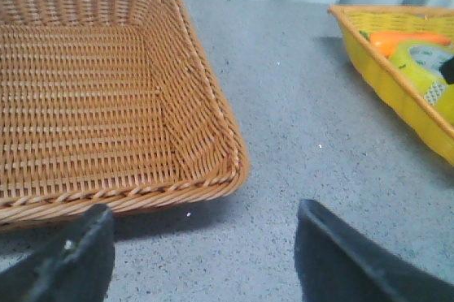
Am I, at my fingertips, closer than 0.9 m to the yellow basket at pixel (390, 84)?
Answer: Yes.
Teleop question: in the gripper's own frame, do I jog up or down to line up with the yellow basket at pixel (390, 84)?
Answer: To aim directly at the yellow basket at pixel (390, 84), the end effector must shift, in its own frame, down.
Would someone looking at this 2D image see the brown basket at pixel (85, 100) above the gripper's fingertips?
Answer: Yes.
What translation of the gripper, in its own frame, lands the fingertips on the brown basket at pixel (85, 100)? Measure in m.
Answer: Measured from the fingertips in the gripper's frame, the brown basket at pixel (85, 100) lies 0.108 m to the left, 0.030 m down and 0.270 m forward.
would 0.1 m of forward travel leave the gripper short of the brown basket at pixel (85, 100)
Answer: Yes.
